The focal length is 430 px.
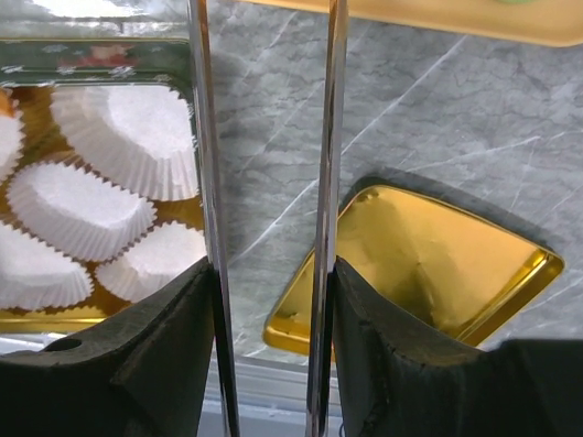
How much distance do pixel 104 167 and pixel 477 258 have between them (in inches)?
10.37

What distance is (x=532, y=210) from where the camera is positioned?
29.8 cm

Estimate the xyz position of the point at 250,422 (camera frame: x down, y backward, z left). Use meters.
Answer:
(0.216, -0.460, 0.043)

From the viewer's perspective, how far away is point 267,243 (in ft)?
1.012

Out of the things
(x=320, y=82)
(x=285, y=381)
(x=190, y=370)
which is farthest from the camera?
(x=285, y=381)

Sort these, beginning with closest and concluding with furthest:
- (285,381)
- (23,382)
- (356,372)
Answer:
1. (23,382)
2. (356,372)
3. (285,381)

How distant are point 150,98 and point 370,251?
18.1 centimetres

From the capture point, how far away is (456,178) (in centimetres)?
27.9

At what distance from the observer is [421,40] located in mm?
224

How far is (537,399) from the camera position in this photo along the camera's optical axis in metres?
0.032

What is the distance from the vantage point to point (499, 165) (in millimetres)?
274

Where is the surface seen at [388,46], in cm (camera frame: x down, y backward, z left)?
(-9.0, -22.6, -5.1)

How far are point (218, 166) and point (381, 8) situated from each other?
127 mm

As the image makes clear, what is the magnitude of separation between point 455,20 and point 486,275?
20.2cm

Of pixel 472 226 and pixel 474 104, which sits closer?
pixel 474 104

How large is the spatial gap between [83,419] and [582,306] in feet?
1.363

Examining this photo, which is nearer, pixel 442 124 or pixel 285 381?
pixel 442 124

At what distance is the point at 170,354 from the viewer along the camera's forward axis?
0.301ft

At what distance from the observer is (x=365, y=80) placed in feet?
0.777

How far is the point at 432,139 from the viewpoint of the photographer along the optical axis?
0.856 feet

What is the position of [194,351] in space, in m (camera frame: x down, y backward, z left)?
(0.035, -0.113, 0.025)

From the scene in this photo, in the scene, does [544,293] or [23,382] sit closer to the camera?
[23,382]

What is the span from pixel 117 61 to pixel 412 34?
0.146 metres
